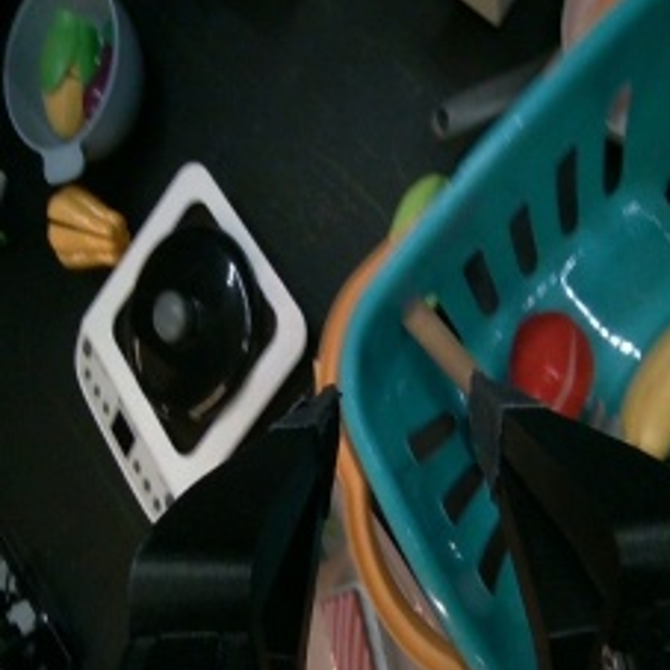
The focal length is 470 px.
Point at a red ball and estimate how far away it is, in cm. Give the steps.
Position in the image: (553, 361)
Edges: (512, 365), (591, 365)
Span in pixels = 591 - 512 = 79 px
Real span: about 4.4 cm
Distance from the camera = focal length * real span / span in pixels = 470 * 4.4 / 79 = 26.2 cm
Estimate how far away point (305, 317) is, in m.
0.353
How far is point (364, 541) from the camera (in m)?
0.201
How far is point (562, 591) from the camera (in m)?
0.106
